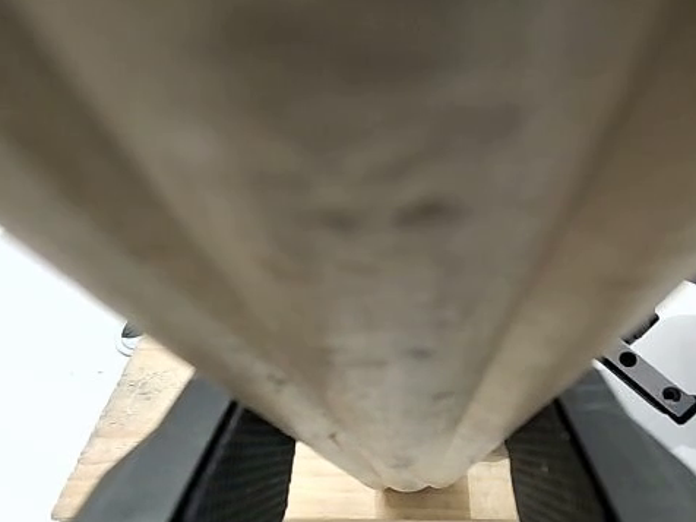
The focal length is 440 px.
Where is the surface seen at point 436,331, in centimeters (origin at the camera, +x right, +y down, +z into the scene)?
(1.0, 0.8, 4.7)

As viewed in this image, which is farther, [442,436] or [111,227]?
[442,436]

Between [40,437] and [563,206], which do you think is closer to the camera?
[563,206]

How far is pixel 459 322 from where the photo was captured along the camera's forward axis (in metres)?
0.045

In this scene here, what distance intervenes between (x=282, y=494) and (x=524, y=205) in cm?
6.9

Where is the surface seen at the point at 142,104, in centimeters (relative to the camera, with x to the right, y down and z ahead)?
(-1.4, -1.0, 3.4)

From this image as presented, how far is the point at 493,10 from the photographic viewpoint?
0.028 meters

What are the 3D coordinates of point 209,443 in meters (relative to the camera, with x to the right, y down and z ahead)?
(-0.019, 0.025, 0.060)

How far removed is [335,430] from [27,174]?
54mm

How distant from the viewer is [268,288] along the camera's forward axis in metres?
0.045

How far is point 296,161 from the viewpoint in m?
0.035

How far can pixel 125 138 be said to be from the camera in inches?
1.39

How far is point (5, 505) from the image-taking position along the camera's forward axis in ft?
0.743

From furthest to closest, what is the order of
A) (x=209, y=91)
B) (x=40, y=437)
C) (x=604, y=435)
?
(x=40, y=437), (x=604, y=435), (x=209, y=91)

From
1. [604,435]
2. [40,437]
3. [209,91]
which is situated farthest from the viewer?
[40,437]

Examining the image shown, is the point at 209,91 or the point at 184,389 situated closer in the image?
the point at 209,91

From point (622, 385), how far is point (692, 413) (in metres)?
0.048

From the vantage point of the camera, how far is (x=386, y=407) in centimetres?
6.3

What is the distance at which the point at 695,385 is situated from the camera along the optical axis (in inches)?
7.92

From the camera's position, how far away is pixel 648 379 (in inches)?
6.59
